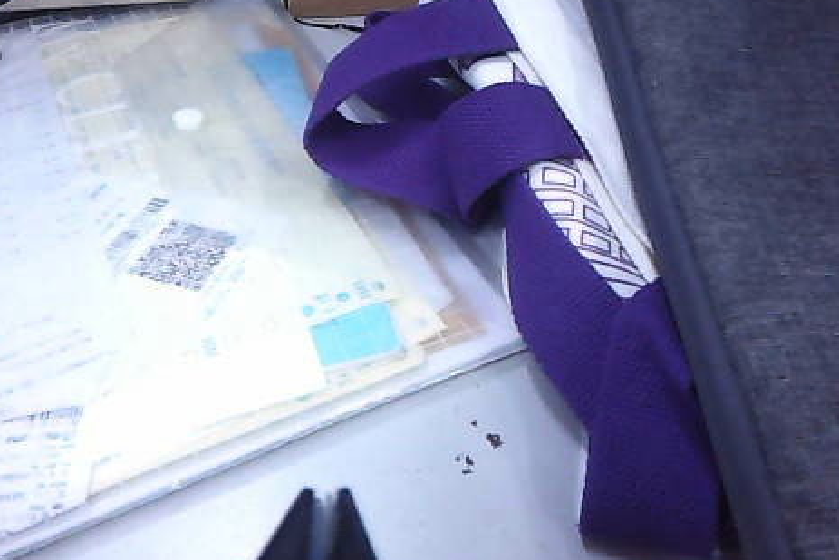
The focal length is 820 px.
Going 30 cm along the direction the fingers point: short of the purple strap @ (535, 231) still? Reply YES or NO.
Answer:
NO
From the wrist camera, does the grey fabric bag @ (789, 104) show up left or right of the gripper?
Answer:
Right, no doubt.
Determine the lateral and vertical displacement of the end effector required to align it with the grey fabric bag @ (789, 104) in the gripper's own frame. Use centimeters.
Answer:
Go 12.2 cm right and 3.0 cm down.
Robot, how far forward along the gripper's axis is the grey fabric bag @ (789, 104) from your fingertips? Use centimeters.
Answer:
That'd be 16.3 cm.
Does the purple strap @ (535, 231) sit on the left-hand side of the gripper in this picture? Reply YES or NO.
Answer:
NO
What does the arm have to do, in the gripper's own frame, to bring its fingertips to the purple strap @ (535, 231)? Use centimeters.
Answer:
It's 4.7 cm right, 6.3 cm down and 14.2 cm forward.
